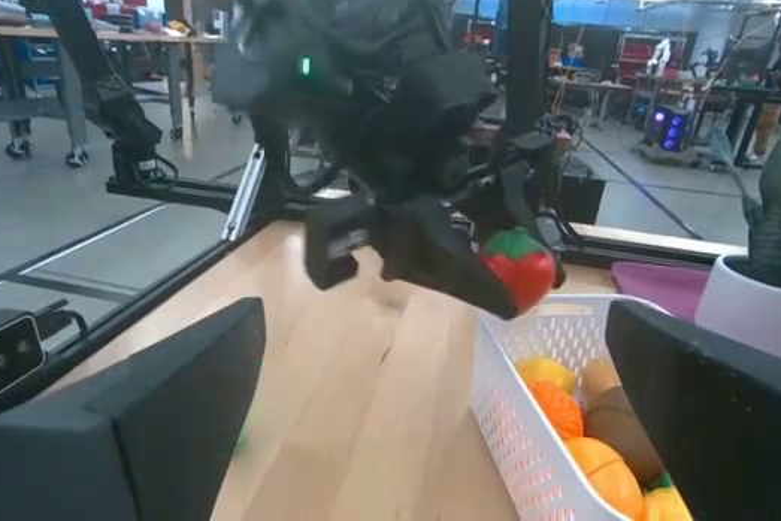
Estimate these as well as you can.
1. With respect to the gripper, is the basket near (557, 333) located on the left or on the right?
right
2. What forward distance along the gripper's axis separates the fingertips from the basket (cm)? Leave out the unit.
22.9
